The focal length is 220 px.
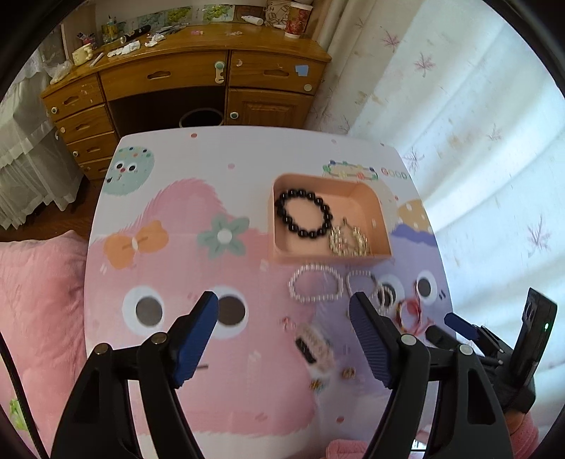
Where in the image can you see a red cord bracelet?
(411, 313)

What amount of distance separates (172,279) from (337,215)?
27.5 centimetres

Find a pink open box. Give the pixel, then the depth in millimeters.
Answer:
(360, 204), 369 millimeters

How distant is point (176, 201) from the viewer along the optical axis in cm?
30.7

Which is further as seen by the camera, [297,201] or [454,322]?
[297,201]

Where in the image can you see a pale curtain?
(477, 123)

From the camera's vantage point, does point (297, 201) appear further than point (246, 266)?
Yes

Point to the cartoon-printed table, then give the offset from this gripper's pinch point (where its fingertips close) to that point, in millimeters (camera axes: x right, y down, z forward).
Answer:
[247, 159], offset (-60, -178, 236)

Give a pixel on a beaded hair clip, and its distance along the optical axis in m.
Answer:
[314, 348], 0.269 m

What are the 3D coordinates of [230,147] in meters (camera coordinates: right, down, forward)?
(-0.094, -0.172, 0.370)

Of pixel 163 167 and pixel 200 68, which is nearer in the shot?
pixel 163 167

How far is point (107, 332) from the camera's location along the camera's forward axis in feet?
0.69

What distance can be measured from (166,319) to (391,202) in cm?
44.7

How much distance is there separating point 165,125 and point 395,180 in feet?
3.88

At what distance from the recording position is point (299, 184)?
0.34 m

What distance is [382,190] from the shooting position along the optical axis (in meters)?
0.41

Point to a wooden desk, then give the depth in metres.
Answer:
(198, 74), 0.542 metres

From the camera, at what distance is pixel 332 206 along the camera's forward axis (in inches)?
14.21

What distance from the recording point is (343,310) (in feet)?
0.97

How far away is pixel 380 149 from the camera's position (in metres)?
0.47

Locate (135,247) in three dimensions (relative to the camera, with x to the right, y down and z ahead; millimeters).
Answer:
(-214, 11, 267)

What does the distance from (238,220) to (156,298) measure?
164mm

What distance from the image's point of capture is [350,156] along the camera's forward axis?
0.43m
